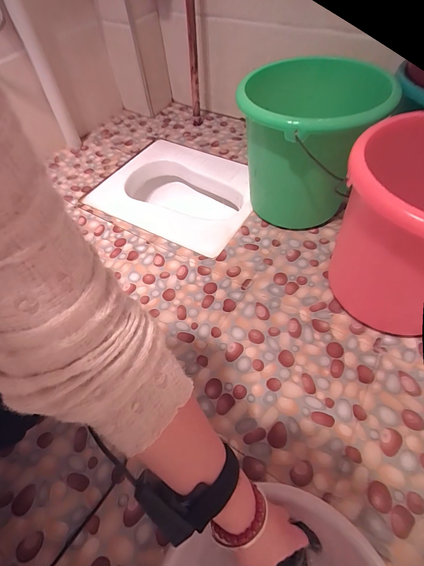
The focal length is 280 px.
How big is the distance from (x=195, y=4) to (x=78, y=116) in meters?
0.615

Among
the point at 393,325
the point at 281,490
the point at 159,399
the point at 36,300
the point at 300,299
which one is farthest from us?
the point at 300,299

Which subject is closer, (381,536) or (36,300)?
(36,300)

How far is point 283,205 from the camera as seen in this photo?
717 millimetres

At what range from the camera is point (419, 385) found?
0.513 metres

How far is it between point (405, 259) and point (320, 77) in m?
0.489

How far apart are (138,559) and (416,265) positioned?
0.585m

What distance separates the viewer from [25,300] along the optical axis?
155 mm

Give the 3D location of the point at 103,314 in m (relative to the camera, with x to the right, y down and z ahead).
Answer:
(-0.074, 0.022, 0.189)

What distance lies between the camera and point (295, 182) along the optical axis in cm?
63.1

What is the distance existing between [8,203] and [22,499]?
544 millimetres

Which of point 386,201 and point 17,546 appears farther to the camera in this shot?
point 17,546

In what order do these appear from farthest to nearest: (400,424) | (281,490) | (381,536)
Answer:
(400,424) → (381,536) → (281,490)

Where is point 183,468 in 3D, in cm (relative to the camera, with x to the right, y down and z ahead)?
(-2.5, 16.3, 24.5)

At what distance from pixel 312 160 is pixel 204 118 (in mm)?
786

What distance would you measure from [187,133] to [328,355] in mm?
954

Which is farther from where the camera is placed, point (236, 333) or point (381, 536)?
point (236, 333)

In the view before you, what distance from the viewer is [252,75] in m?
0.621

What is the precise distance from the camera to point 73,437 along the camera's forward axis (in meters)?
0.507

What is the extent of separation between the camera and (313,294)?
2.113 ft

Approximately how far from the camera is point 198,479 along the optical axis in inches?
9.82

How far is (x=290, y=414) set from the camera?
502 mm

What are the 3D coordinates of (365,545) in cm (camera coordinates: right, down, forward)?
(17.9, 30.4, 32.4)
